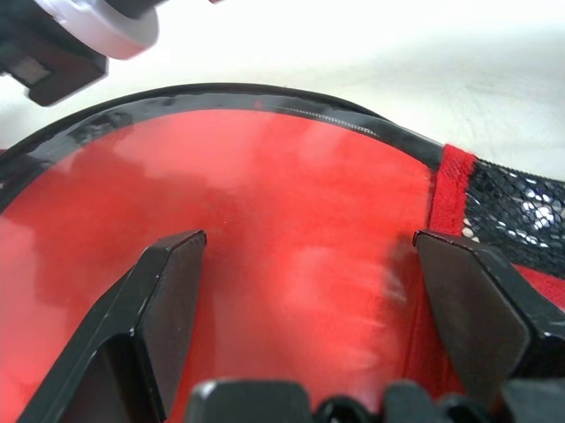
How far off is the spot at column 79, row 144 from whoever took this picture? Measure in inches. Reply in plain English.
Close to 5.5 inches.

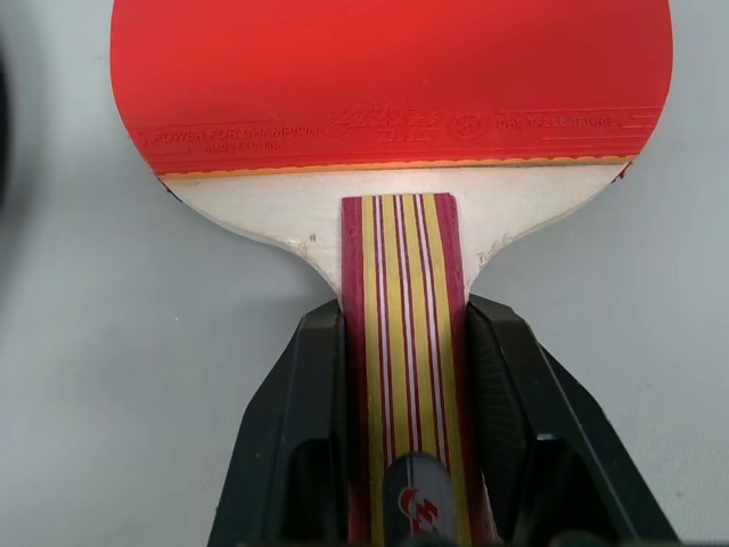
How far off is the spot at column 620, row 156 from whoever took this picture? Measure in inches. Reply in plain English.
Close to 4.2 inches.

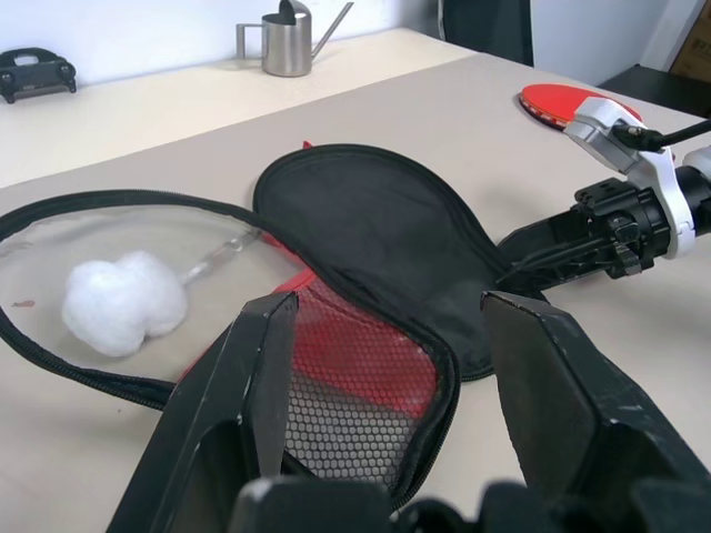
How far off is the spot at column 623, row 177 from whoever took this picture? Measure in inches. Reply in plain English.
Close to 17.7 inches.

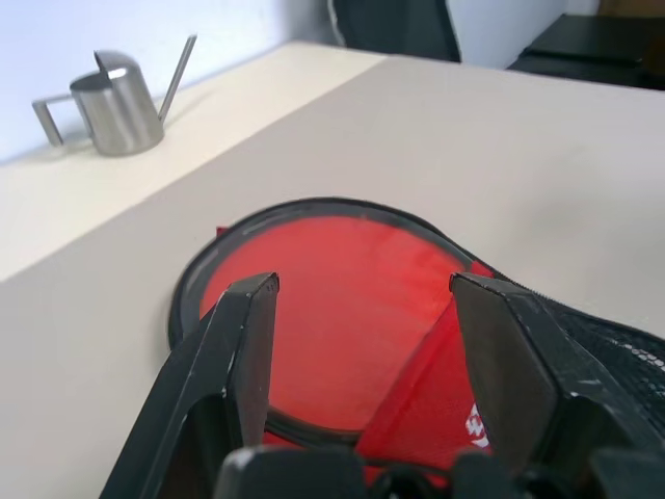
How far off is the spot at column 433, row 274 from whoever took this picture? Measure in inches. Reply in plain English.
Close to 10.4 inches.

